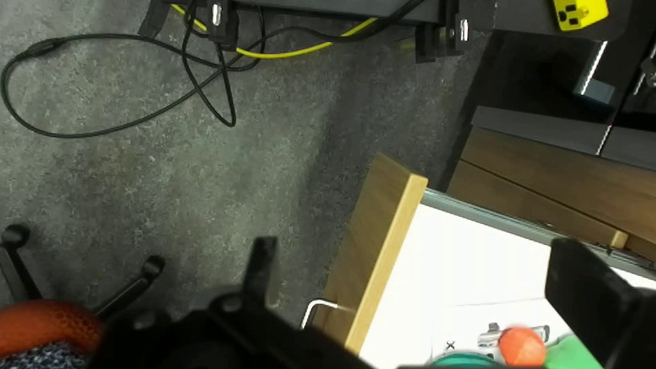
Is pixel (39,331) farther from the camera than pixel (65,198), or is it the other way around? pixel (65,198)
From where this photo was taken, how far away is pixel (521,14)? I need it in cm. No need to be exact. 54 cm
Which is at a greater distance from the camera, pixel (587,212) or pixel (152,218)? pixel (152,218)
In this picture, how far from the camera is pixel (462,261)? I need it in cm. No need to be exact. 55 cm
